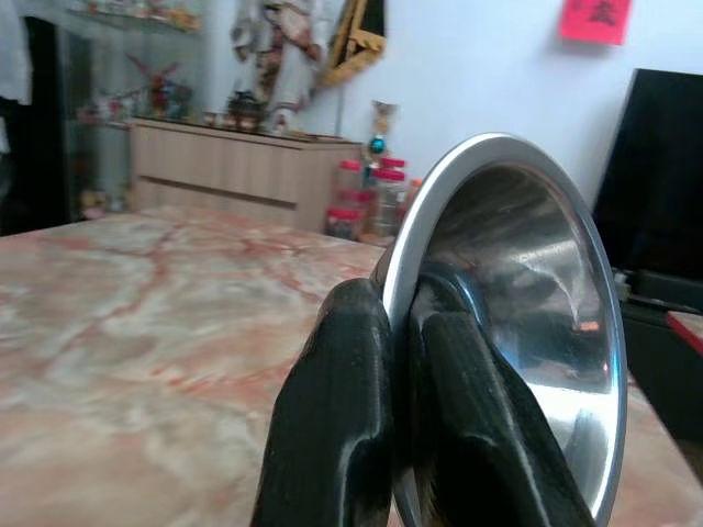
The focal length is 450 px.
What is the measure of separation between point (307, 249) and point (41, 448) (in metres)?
0.585

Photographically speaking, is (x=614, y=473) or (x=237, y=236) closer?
(x=614, y=473)

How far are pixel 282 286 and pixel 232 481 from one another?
369 mm

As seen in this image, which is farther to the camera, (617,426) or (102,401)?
(102,401)

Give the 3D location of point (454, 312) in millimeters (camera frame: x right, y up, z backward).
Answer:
(18, -8, -78)

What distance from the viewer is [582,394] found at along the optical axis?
167 millimetres

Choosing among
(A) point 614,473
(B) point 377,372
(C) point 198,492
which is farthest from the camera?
(C) point 198,492

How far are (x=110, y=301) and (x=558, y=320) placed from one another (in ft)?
1.630

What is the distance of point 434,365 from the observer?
2.64 inches

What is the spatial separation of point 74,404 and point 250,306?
24.0 cm

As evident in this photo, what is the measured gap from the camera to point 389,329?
0.079 metres

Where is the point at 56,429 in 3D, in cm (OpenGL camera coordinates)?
(-21.0, -11.6, -31.3)

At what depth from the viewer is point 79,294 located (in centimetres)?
52.0

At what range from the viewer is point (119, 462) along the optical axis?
29.4 centimetres

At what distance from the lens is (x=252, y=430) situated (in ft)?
1.121

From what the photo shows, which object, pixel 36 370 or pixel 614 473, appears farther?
pixel 36 370

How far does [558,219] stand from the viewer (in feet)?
0.515

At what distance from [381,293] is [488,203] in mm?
79

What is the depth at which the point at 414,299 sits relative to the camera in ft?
0.288

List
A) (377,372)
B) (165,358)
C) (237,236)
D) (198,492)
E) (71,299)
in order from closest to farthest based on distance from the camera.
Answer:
(377,372) → (198,492) → (165,358) → (71,299) → (237,236)

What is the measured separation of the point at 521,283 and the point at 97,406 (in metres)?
0.330

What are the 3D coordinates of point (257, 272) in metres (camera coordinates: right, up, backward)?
(-0.147, -0.011, -0.681)

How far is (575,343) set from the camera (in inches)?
6.75
